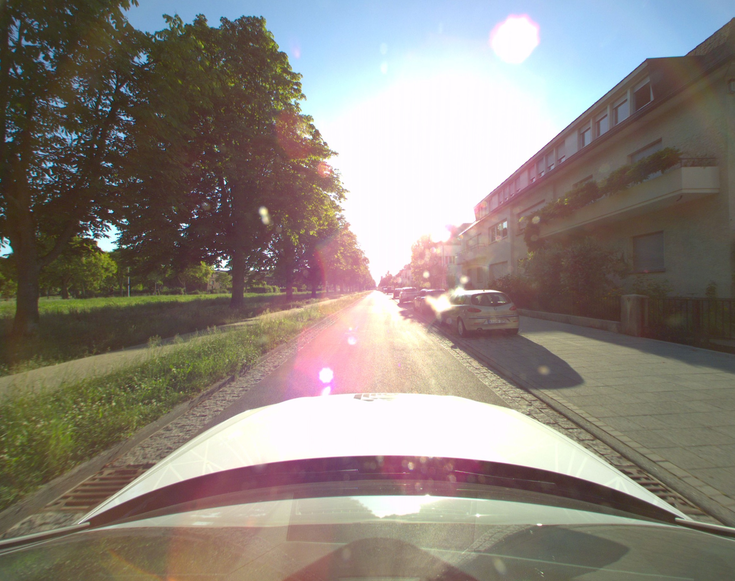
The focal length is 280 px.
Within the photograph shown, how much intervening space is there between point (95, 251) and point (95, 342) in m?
4.97

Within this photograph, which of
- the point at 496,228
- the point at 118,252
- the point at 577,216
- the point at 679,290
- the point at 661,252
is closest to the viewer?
the point at 679,290

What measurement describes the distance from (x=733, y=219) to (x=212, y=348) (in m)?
13.7

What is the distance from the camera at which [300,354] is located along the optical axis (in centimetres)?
643

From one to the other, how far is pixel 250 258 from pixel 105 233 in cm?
1050

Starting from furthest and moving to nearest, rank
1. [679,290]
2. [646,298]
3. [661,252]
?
[661,252] > [679,290] > [646,298]

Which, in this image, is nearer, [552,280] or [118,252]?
[552,280]

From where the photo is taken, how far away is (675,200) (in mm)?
8621

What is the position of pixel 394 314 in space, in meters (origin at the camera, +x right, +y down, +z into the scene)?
(1.25, 1.42, 15.43)

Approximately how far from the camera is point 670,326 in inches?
285

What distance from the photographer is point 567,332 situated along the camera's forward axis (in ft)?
26.3

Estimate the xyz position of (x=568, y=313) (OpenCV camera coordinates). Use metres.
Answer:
(7.32, 0.89, 10.27)

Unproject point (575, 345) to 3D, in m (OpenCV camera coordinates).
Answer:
(4.67, 1.30, 6.33)

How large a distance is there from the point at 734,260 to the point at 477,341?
751cm

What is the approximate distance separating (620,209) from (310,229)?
493 inches

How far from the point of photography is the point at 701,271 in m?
8.24

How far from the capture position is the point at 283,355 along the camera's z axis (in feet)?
21.5

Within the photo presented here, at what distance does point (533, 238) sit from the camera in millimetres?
14975

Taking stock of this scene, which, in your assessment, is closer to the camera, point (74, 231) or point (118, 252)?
point (74, 231)

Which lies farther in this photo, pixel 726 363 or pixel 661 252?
pixel 661 252

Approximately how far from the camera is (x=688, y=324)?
7.17m

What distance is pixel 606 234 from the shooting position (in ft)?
38.3

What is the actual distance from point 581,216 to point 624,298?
5586 millimetres
